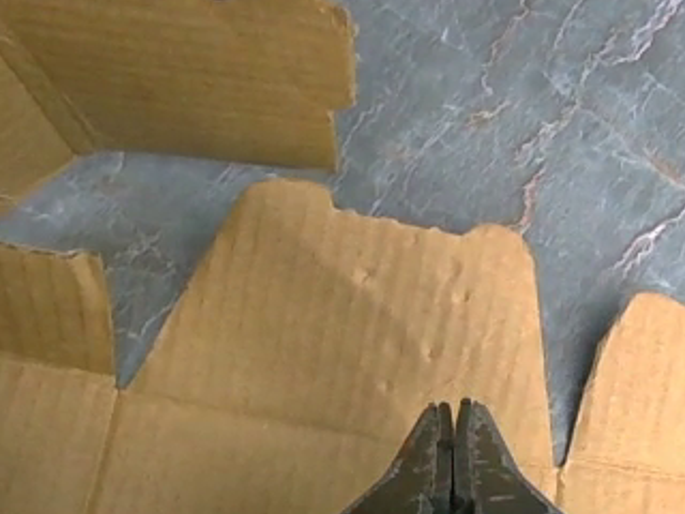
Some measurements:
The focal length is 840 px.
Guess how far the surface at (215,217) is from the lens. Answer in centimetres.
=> 18.5 centimetres
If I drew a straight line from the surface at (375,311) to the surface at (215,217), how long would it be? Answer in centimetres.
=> 4.7 centimetres
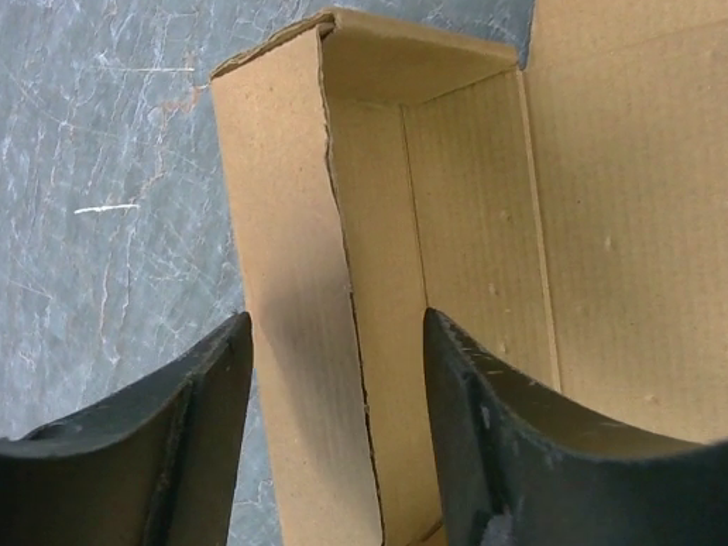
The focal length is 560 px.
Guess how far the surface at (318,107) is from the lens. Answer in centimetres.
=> 12.4 centimetres
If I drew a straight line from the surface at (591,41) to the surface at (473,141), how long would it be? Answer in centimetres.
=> 5.0 centimetres
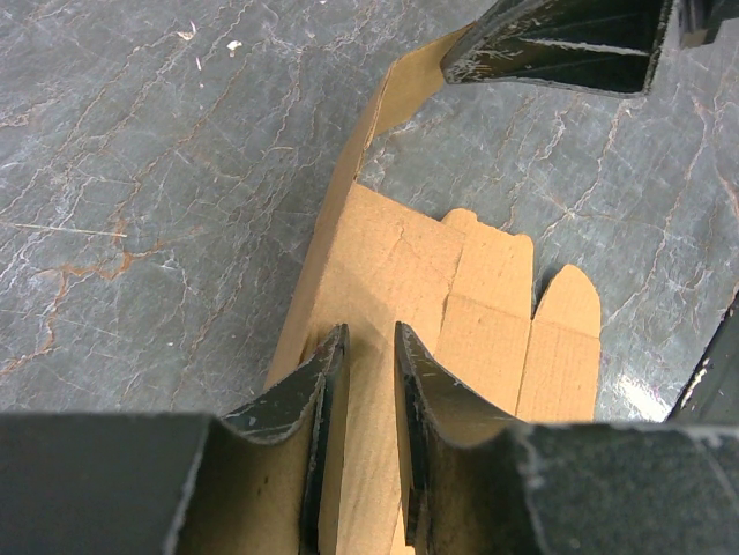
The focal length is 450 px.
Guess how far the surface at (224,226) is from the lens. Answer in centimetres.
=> 23.4 centimetres
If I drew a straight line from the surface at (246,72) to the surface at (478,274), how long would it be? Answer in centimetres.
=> 17.5 centimetres
